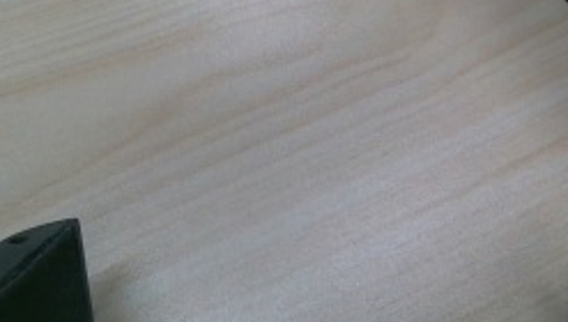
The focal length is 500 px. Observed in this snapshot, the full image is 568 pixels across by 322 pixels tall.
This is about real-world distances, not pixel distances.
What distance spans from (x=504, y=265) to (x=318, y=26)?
0.260ft

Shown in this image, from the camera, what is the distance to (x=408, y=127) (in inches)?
4.92

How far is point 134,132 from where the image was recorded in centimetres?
12.4

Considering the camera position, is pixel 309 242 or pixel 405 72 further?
pixel 405 72

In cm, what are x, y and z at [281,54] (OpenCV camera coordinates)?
(-0.1, -2.8, 13.7)

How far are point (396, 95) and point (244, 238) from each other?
0.054 m

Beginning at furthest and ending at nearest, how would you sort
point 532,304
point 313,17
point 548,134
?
point 313,17
point 548,134
point 532,304

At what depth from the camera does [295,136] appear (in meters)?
0.123

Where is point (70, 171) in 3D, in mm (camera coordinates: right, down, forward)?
(-51, 3, 118)

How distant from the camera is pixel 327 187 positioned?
0.382 ft

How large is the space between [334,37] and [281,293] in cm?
7.3

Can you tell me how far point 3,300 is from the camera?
2.43 inches

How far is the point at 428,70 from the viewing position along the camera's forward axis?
13.4 centimetres

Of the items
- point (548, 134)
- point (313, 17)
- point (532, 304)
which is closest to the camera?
point (532, 304)

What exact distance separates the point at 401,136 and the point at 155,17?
0.076 metres

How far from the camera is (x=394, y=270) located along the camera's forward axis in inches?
4.17

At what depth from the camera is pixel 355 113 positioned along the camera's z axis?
0.416 ft

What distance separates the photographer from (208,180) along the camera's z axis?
0.117 metres

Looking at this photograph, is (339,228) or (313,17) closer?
(339,228)

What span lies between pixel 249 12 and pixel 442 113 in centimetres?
6.0

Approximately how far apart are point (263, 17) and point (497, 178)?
0.076 meters

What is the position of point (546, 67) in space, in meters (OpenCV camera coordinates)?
(0.069, -0.024, 0.134)

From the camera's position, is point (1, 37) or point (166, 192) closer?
point (166, 192)
